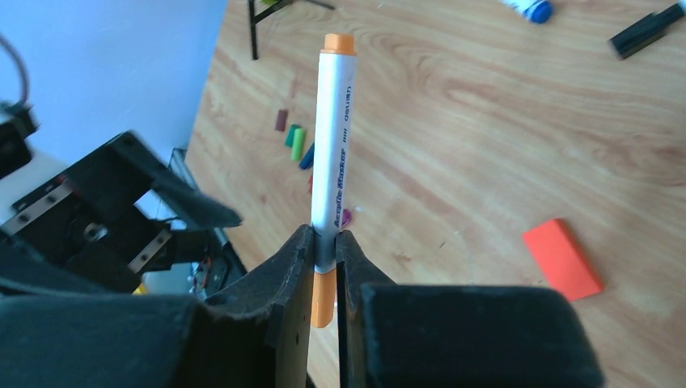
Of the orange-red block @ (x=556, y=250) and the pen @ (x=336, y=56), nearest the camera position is the pen.
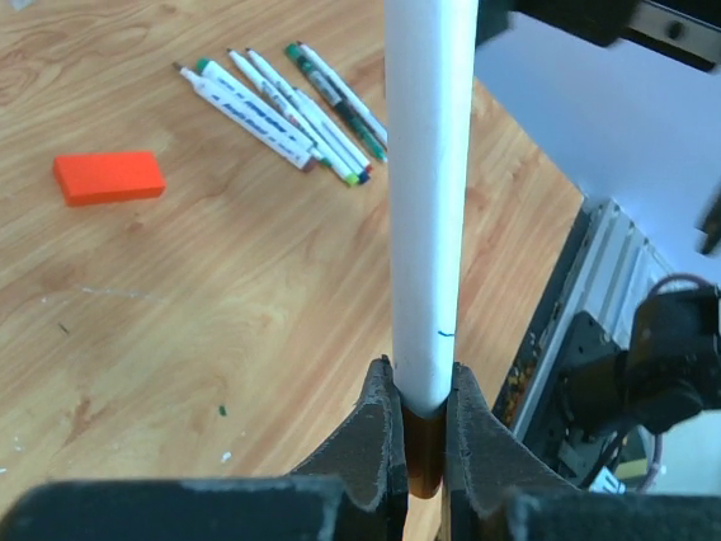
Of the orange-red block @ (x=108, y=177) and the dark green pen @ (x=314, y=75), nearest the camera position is the orange-red block.
